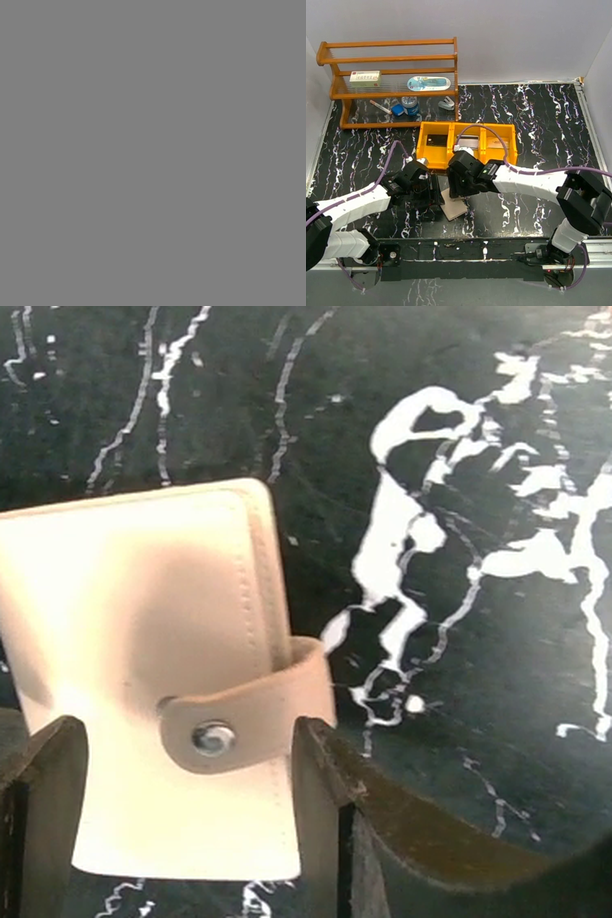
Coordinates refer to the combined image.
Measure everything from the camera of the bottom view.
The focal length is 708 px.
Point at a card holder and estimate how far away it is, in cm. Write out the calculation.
Pixel: (157, 674)
Opposite edges: (117, 495), (233, 880)
Size in the image = sqrt((233 - 117)**2 + (880 - 495)**2) = 402 px
Physical size ~ 10.5 cm
Depth = focal length * physical size / size in the image = 708 * 10.5 / 402 = 18.5 cm
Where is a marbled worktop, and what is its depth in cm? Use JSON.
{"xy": [539, 495], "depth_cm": 15.0}
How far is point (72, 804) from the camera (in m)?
0.133
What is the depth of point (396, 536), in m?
0.162
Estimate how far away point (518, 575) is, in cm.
15.7
